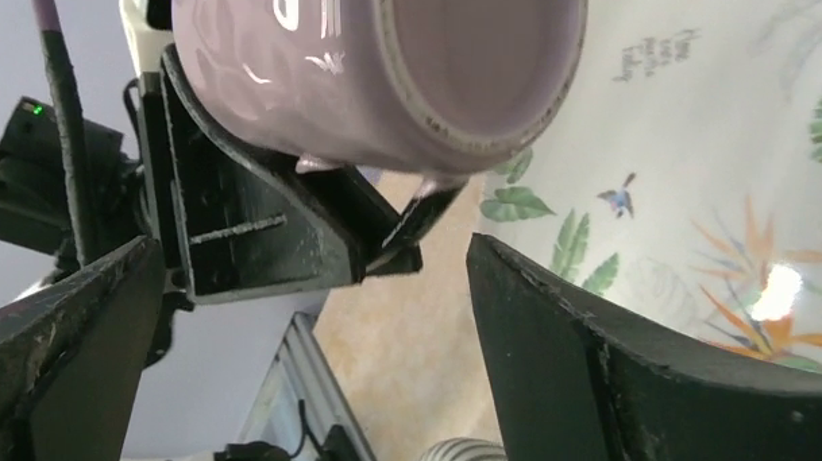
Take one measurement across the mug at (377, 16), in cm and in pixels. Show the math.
Physical span ≈ 11.2 cm
Opposite edges: (172, 16), (585, 16)
Span in pixels = 585 - 172 = 413 px
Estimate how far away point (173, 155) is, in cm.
22.1
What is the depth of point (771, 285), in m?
0.301
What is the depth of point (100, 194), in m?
0.279
